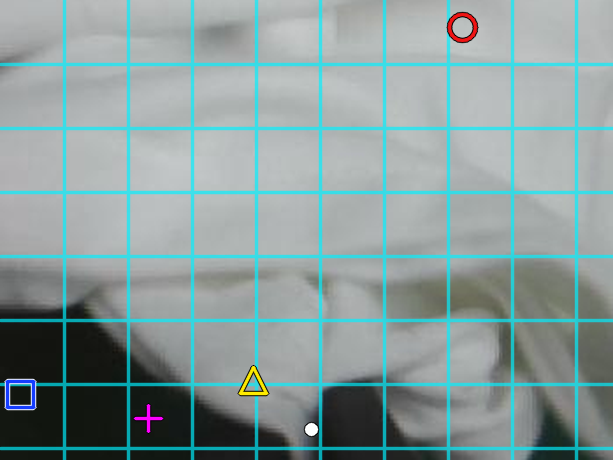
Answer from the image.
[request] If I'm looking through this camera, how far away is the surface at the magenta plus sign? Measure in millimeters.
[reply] 203 mm
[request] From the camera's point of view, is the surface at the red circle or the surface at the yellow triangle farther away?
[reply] The surface at the red circle
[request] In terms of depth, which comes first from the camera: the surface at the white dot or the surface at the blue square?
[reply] The surface at the white dot
